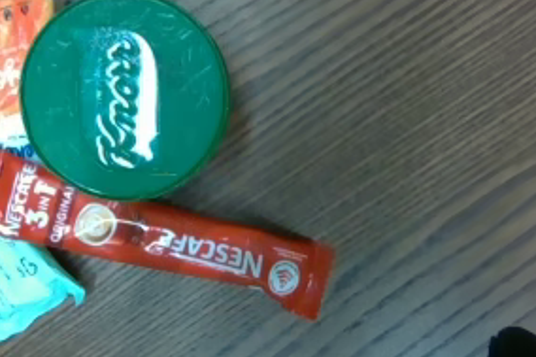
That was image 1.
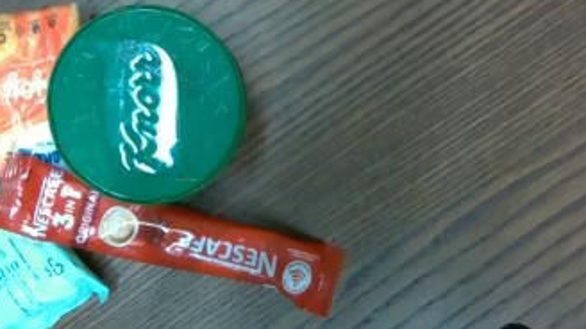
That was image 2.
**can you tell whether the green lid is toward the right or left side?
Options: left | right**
left

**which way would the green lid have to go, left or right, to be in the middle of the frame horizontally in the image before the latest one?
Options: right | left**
right

